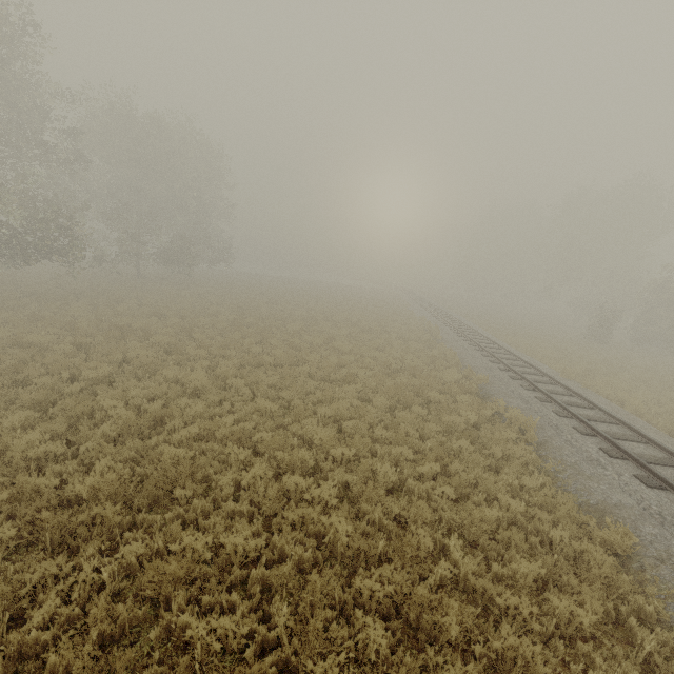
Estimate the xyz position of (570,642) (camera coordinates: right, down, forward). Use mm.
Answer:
(3388, 4443, 4895)

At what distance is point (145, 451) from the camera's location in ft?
23.7

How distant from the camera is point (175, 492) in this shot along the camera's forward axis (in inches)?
250

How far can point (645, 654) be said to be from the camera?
463cm

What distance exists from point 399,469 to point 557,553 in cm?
325

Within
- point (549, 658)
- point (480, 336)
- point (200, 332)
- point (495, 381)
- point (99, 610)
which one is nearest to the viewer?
point (99, 610)

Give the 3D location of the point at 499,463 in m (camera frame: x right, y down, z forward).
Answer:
(4.32, 3.37, 8.95)

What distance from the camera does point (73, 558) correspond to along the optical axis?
5027mm

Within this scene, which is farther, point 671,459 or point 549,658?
point 671,459

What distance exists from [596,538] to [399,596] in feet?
14.1

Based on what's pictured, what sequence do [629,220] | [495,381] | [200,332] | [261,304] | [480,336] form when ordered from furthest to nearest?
[629,220] → [261,304] → [480,336] → [200,332] → [495,381]

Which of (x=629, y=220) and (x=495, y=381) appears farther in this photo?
(x=629, y=220)

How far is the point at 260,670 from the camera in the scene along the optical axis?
393 centimetres

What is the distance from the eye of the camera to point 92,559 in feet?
15.8

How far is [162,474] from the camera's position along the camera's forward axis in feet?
22.5

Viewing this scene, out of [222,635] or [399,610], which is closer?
[222,635]

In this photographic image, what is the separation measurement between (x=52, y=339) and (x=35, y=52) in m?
16.9

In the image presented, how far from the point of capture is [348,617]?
4.83m

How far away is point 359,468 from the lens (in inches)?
298

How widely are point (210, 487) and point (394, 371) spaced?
10.2 metres

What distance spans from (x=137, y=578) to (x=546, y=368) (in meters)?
19.9
